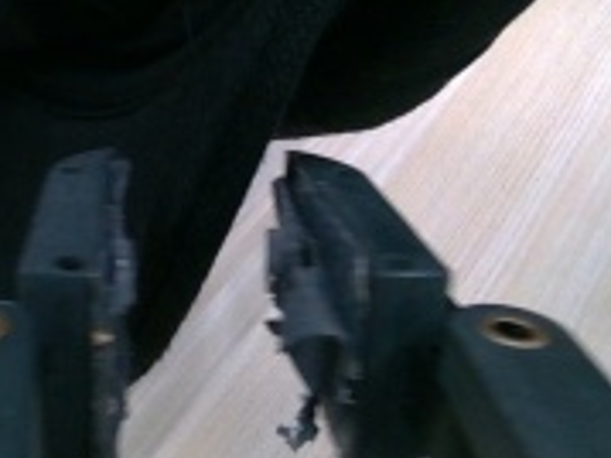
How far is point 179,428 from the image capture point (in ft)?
0.813

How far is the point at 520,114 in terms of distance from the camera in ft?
1.148

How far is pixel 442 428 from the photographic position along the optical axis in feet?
0.263

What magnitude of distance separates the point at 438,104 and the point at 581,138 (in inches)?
2.34

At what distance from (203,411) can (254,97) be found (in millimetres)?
181

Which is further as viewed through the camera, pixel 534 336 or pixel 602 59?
pixel 602 59

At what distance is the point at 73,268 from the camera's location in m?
0.078

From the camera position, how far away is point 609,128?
0.351 meters

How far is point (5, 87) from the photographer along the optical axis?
16.4 centimetres

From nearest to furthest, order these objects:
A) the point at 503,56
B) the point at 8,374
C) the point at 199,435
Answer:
the point at 8,374, the point at 199,435, the point at 503,56

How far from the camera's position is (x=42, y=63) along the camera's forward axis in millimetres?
160

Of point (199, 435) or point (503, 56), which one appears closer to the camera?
point (199, 435)

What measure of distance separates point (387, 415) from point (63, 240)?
0.131 ft

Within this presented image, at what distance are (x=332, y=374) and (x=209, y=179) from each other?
29mm

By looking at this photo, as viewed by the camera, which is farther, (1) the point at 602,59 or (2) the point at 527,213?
(1) the point at 602,59

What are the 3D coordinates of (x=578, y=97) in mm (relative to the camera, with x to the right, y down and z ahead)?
(118, -60, 361)

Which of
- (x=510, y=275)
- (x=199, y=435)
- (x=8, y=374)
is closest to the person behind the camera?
(x=8, y=374)

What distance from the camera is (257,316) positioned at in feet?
0.906

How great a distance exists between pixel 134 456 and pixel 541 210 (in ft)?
0.607

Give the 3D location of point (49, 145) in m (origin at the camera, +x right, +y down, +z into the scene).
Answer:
(-0.060, -0.020, 0.167)

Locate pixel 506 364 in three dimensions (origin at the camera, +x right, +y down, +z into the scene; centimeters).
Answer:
(1.7, 1.2, 7.2)

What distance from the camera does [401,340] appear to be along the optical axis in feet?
0.264

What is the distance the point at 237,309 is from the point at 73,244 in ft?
0.646
